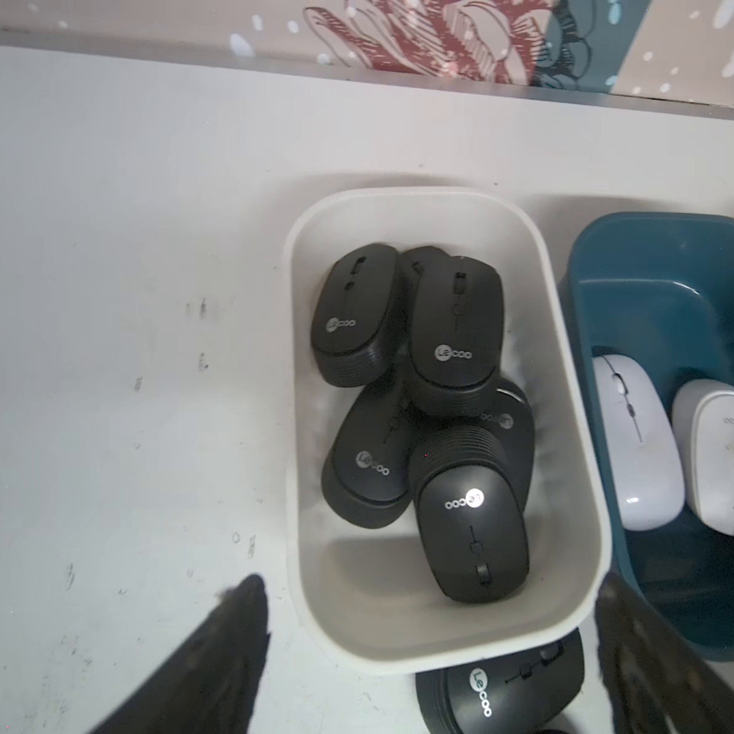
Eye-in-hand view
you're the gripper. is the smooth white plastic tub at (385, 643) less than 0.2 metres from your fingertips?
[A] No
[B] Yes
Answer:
[B] Yes
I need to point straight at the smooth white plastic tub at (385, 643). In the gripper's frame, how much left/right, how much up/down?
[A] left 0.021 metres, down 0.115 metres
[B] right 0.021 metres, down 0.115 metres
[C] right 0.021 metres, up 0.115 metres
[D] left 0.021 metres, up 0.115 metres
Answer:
[A] left 0.021 metres, down 0.115 metres
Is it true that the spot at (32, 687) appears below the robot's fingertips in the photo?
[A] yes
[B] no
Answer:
[A] yes
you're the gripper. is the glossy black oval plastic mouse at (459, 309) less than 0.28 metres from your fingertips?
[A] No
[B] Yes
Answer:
[B] Yes
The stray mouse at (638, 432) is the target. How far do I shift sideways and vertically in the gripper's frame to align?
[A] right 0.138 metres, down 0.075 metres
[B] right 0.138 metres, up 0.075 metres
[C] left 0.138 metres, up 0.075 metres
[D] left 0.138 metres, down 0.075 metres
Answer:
[A] right 0.138 metres, down 0.075 metres
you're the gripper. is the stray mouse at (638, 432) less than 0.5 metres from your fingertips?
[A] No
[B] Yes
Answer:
[B] Yes
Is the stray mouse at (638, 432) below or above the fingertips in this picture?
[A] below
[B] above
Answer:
[B] above
